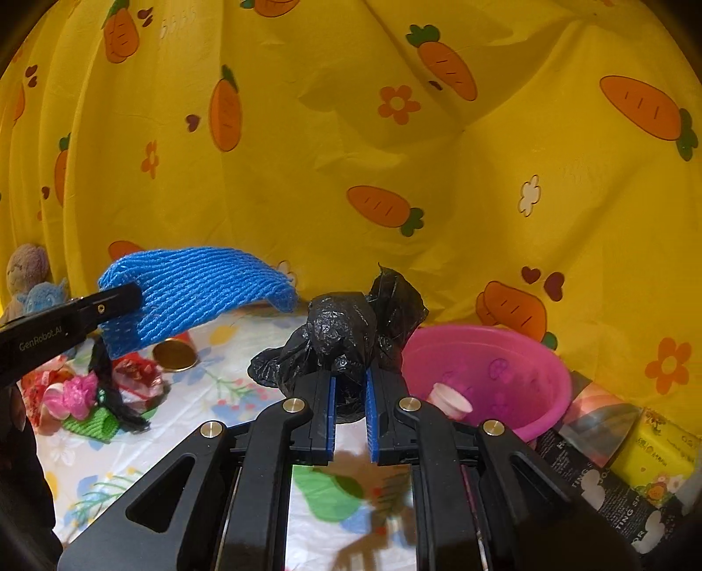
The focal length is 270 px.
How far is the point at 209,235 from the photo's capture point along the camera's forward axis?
422mm

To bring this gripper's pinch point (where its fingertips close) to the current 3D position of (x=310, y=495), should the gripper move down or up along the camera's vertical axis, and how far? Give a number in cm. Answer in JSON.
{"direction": "down", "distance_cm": 16.3}

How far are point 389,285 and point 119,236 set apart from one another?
61.1 cm

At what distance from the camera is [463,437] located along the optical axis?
0.067 meters

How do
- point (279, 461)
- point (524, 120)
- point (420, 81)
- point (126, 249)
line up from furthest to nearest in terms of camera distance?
point (126, 249), point (420, 81), point (524, 120), point (279, 461)

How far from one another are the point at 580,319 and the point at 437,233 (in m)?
0.354

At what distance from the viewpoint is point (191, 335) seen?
47.4 cm

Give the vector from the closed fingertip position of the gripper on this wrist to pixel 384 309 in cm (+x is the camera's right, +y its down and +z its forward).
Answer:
(1.6, -2.6, 0.3)

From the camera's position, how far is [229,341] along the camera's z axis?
0.451 m

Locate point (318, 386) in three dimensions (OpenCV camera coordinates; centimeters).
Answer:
(-1.1, 3.4, 8.9)

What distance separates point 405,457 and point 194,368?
17.15 inches

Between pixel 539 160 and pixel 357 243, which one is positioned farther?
pixel 357 243

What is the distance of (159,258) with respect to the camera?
0.163 meters

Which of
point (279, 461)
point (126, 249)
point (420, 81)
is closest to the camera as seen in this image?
point (279, 461)

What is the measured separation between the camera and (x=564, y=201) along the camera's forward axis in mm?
293

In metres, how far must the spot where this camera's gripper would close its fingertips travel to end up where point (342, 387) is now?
0.028

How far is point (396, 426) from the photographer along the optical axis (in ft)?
0.234

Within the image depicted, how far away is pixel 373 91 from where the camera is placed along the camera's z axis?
412mm

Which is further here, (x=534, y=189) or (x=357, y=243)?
(x=357, y=243)

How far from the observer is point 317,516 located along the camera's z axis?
0.180 metres

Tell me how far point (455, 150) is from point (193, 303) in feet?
1.809

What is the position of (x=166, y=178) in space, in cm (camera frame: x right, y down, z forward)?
(-34.0, -20.3, 39.0)

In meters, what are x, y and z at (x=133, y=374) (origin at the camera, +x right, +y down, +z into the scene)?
(-0.296, 0.119, 0.270)

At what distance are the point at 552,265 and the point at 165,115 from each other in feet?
2.316

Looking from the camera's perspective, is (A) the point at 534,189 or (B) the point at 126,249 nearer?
(A) the point at 534,189

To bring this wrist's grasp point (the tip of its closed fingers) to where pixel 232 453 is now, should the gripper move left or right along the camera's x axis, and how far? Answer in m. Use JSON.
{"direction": "left", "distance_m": 0.034}

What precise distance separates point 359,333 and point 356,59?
515 mm
